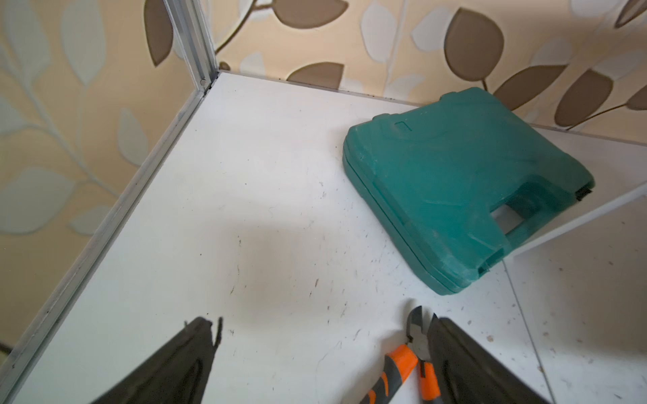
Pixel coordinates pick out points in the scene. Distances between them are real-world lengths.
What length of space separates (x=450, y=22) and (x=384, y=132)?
0.24 meters

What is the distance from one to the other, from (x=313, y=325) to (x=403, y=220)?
4.79 inches

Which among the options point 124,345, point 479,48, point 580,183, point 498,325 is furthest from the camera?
point 479,48

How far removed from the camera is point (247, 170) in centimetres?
28.7

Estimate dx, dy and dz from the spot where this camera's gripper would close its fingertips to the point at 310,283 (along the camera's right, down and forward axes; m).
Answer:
(-0.012, 0.025, 0.125)

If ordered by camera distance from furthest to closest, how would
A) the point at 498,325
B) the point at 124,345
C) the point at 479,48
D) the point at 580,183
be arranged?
the point at 479,48, the point at 580,183, the point at 498,325, the point at 124,345

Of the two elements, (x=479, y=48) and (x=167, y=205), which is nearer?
(x=167, y=205)

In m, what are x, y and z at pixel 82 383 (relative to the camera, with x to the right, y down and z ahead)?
(-0.182, 0.130, 0.171)

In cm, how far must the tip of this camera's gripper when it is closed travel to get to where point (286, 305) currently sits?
12.4

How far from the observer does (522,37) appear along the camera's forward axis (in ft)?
1.16

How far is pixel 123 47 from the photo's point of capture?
25.9 centimetres

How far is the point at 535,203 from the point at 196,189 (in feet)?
1.28

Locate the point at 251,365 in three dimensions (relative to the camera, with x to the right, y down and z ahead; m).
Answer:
(-0.057, 0.124, 0.183)

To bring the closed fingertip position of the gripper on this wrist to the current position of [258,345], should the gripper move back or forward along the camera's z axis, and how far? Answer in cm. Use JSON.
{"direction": "forward", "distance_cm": 9.5}

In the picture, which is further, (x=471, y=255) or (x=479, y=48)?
(x=479, y=48)

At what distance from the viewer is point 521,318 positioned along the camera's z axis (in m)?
0.22

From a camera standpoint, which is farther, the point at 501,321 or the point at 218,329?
the point at 501,321

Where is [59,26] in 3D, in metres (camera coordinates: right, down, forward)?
(-0.234, -0.146, 0.201)

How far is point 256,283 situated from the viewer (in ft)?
0.71

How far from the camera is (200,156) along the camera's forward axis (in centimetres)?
29.7

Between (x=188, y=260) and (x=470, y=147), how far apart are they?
32.5cm

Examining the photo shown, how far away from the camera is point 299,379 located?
18.0 centimetres

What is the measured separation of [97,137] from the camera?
25.1 centimetres

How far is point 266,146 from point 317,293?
0.19 meters

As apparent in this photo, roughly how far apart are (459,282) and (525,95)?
0.41 m

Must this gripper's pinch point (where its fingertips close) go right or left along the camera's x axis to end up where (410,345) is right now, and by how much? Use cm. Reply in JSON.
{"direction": "right", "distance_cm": 7.4}

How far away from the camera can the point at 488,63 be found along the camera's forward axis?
37.8cm
